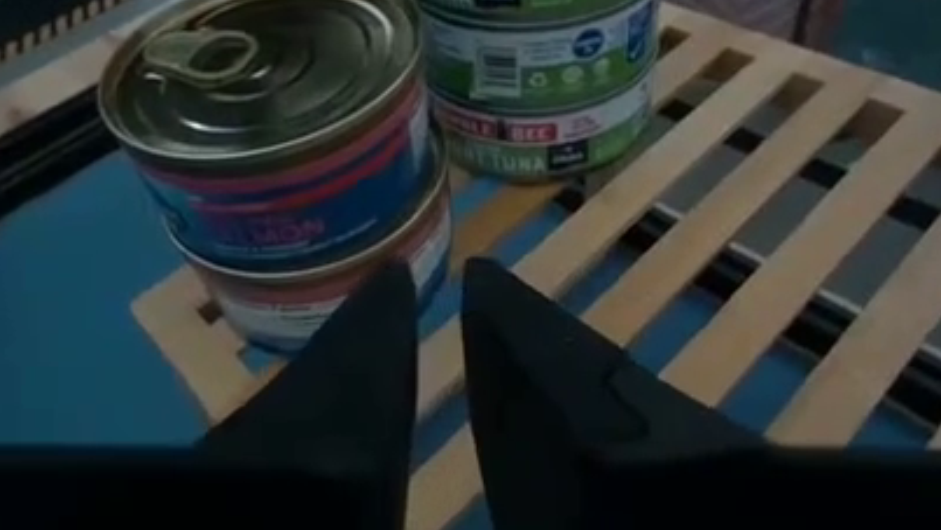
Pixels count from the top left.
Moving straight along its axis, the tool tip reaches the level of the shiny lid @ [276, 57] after 10 centimeters.
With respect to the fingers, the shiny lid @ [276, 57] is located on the left.
